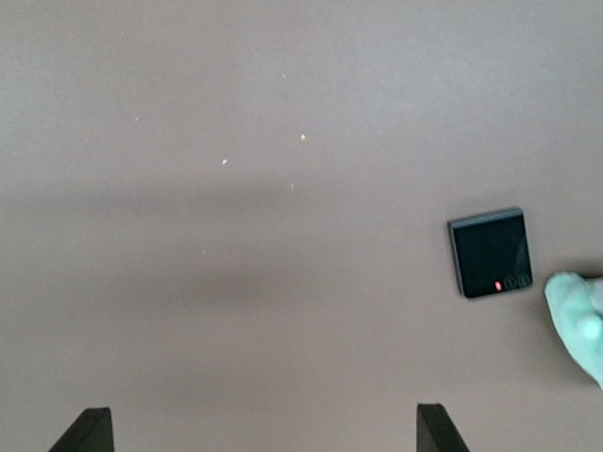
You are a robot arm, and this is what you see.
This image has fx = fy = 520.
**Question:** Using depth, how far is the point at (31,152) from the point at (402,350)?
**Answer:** 438 mm

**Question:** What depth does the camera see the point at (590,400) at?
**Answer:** 545 mm

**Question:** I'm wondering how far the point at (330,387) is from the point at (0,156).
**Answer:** 424 mm

